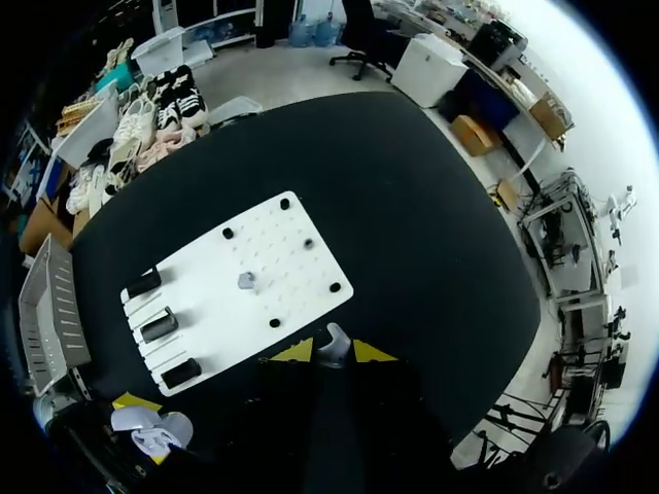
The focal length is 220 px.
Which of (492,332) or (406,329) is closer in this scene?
(406,329)

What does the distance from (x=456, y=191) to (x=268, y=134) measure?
34.8cm

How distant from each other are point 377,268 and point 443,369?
187 mm

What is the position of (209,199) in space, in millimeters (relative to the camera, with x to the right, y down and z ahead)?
(-173, -83, 259)

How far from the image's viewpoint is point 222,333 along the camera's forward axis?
21.8 centimetres

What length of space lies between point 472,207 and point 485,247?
0.265ft

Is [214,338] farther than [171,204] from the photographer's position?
No

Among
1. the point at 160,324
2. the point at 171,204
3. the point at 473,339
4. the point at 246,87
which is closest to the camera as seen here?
the point at 160,324

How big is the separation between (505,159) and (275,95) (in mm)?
2446

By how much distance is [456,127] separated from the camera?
4.884ft

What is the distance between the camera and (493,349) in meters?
0.287

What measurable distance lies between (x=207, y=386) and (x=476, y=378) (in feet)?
1.333

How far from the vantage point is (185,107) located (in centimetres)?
48.5

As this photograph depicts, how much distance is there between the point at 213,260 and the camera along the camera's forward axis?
0.235m

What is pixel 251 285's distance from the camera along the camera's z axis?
209 millimetres

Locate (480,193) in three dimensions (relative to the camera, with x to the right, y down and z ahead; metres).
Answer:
(0.304, -0.134, 0.364)

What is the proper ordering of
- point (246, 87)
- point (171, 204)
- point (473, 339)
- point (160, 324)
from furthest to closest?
point (246, 87), point (473, 339), point (171, 204), point (160, 324)

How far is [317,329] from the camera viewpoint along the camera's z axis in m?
0.247

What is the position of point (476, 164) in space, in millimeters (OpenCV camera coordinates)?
(1273, -847, 1512)

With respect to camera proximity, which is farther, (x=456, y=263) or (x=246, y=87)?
(x=246, y=87)

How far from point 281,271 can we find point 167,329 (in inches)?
6.28

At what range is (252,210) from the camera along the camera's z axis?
25.9 centimetres

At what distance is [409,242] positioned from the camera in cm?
29.8
